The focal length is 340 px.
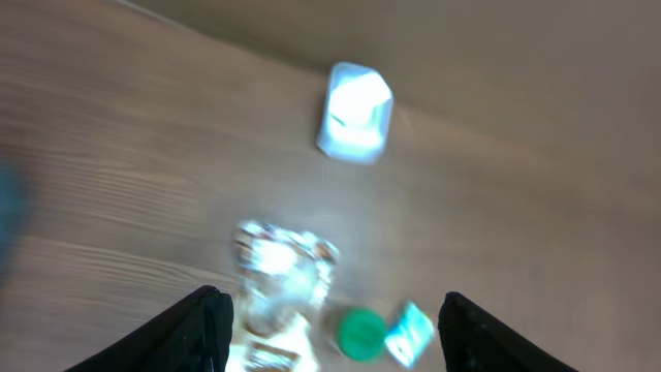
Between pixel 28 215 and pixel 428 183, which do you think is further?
pixel 428 183

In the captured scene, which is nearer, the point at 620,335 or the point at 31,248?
the point at 31,248

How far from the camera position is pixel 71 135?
47.8cm

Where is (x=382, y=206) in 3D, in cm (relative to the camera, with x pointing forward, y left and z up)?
(58.4, -8.8, -3.3)

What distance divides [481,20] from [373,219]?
0.34m

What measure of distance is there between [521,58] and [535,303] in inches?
17.10

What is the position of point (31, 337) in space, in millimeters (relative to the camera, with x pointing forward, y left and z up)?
(405, 366, -183)

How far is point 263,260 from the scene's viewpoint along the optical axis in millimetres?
498

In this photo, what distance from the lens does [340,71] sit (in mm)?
534

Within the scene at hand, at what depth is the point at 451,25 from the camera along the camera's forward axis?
47.3cm

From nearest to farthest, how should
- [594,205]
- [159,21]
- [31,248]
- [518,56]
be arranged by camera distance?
[31,248]
[518,56]
[159,21]
[594,205]

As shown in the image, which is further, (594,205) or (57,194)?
(594,205)

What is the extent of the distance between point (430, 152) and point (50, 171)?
1.992ft

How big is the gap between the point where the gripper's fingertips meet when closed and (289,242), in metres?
0.43

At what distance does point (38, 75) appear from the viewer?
19.22 inches

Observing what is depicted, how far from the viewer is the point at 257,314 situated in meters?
0.47

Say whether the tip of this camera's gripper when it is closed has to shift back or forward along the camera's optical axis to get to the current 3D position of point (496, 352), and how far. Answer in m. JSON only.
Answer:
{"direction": "back", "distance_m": 0.029}

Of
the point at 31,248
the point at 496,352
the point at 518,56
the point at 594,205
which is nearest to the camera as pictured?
the point at 496,352

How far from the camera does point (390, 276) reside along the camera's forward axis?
553mm

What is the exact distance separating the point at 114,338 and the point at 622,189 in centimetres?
102.3

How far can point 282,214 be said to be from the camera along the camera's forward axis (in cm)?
53.1

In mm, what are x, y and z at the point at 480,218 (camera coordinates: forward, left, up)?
(632, -281, -59)

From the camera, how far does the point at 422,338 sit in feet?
1.68

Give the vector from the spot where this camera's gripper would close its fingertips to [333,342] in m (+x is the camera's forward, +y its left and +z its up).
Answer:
(0.404, -0.003, -0.198)

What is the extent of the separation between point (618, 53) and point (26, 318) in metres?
0.85

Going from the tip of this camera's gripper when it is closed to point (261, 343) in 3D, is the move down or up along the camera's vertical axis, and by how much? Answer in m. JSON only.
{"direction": "down", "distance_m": 0.175}

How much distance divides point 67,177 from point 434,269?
1.896 feet
